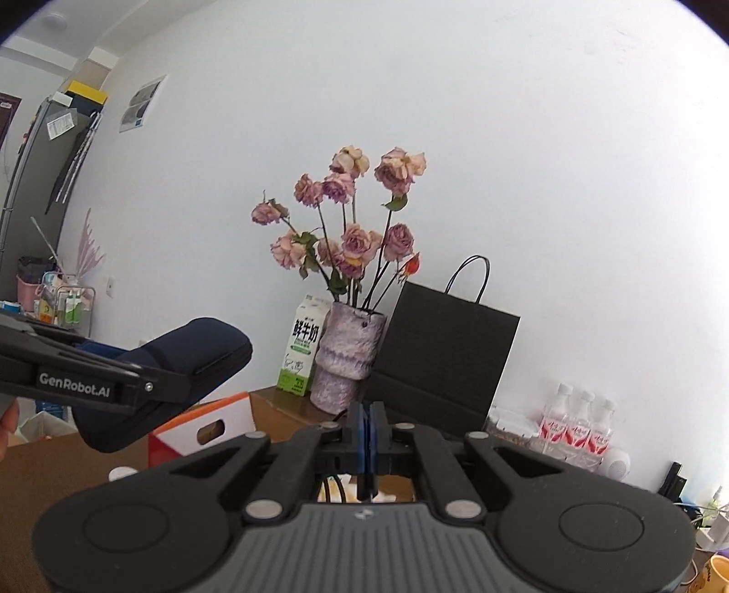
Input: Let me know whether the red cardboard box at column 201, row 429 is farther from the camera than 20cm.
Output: Yes.
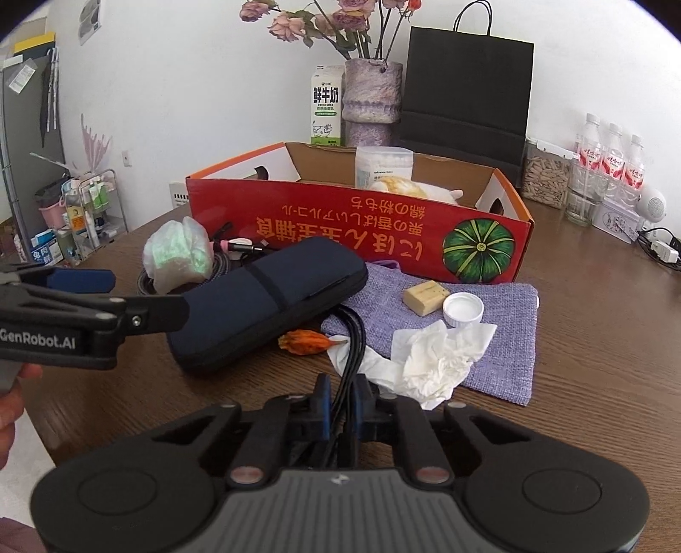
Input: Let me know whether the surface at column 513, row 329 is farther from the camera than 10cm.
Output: Yes.
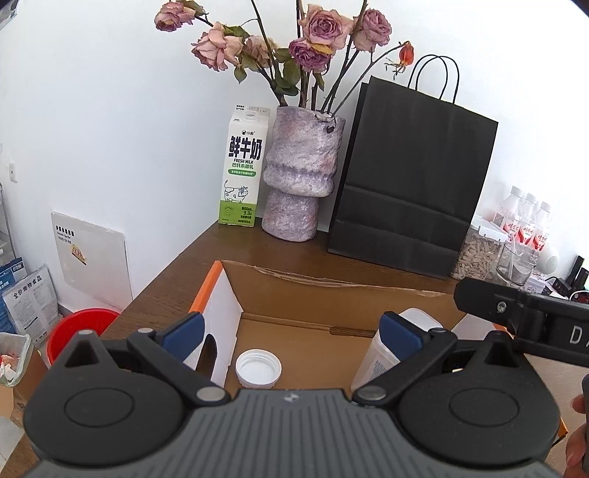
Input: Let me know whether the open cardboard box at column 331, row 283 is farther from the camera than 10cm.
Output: Yes.
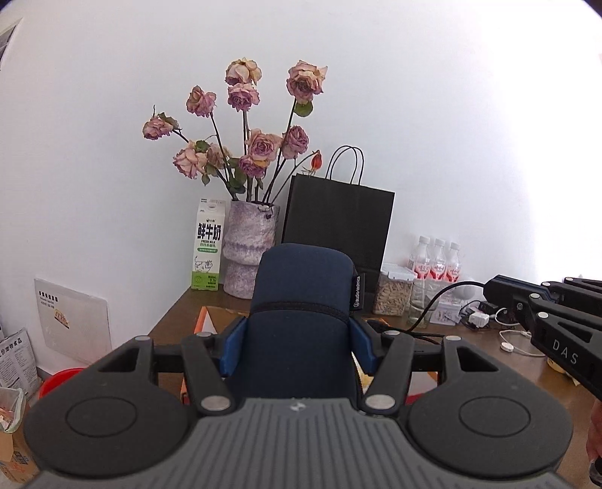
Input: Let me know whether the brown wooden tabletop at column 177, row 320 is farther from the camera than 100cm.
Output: No.
